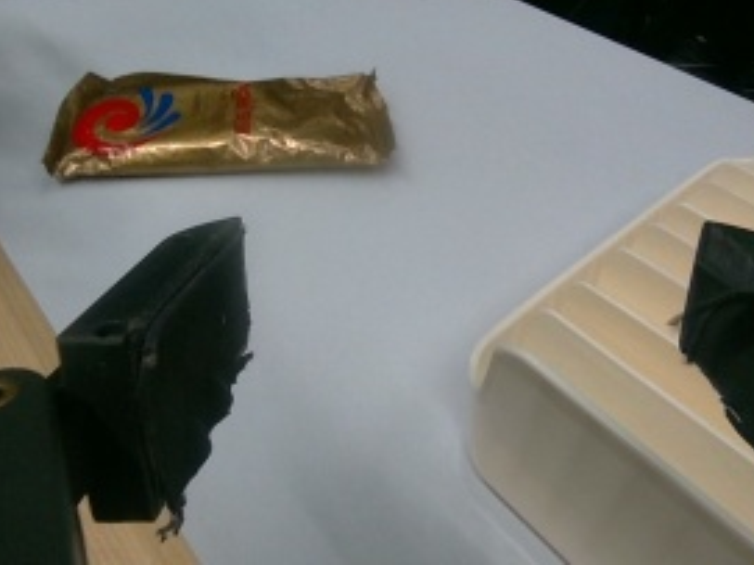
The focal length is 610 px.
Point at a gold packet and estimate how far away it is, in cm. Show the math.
Pixel: (146, 123)
Edge pixels: (55, 127), (388, 112)
Size in the image = √((388 - 55)² + (127 - 112)²) = 333 px
Physical size ≈ 19.5 cm
Depth = focal length × physical size / size in the image = 610 × 19.5 / 333 = 35.7 cm
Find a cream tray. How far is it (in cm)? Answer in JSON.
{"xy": [613, 457], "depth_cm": 15.2}
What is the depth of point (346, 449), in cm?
23.3
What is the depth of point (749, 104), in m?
0.48
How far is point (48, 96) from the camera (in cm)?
40.1
